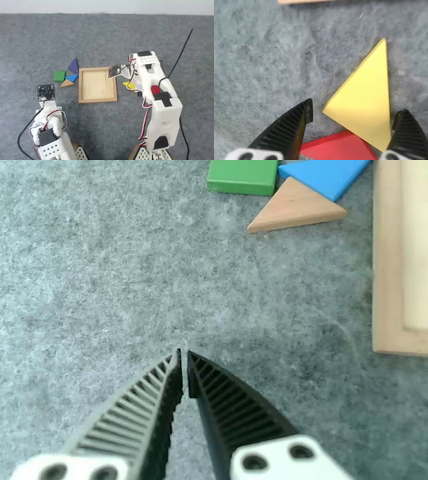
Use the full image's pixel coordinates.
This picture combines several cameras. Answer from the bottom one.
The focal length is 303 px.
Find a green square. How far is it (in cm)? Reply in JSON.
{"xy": [243, 174], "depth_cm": 9.6}
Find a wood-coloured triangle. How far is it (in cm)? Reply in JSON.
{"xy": [293, 213], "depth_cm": 9.4}
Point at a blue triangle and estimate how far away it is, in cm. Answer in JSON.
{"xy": [324, 177], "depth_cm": 9.4}
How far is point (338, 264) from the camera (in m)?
0.09
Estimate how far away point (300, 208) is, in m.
0.09
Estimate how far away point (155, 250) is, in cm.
10.0
